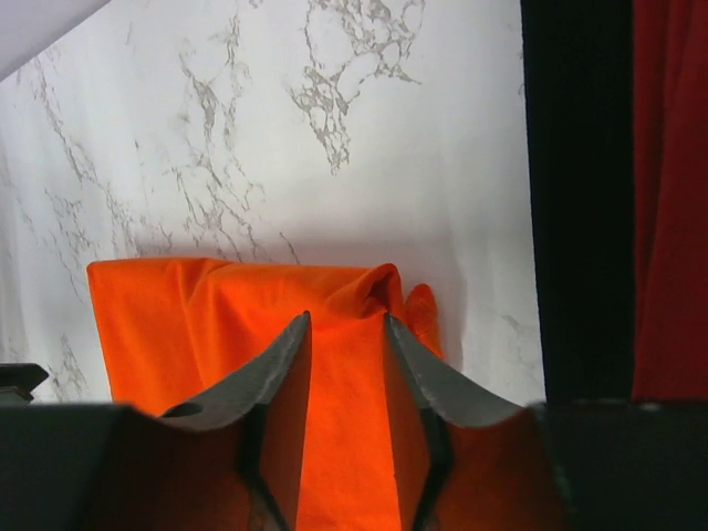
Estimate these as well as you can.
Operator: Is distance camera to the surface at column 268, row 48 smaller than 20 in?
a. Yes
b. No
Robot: a
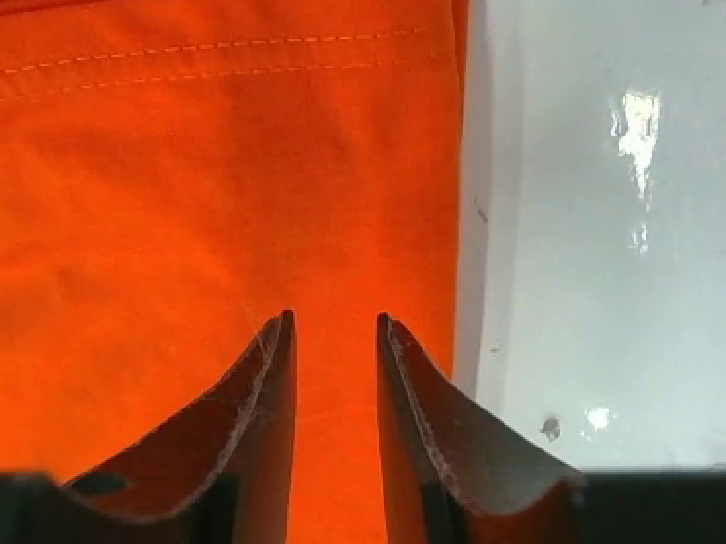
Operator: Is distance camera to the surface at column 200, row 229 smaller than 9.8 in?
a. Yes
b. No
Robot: a
